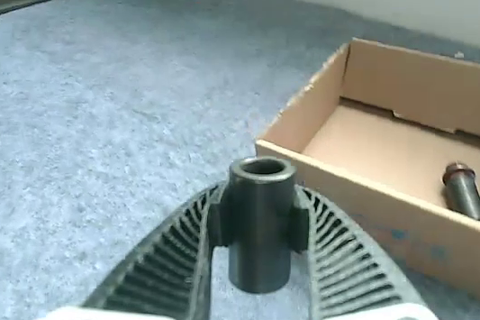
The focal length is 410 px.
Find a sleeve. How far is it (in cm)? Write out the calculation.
Position in the image: (259, 233)
Edges: (258, 157), (258, 293)
Size in the image = 293 - 157 = 136 px
Real size ≈ 3.8 cm
Distance from the camera = focal length · real size / size in the image = 410 · 3.8 / 136 = 11.5 cm
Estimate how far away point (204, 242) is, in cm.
9.4
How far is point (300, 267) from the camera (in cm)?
23.6
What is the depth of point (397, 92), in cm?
33.4
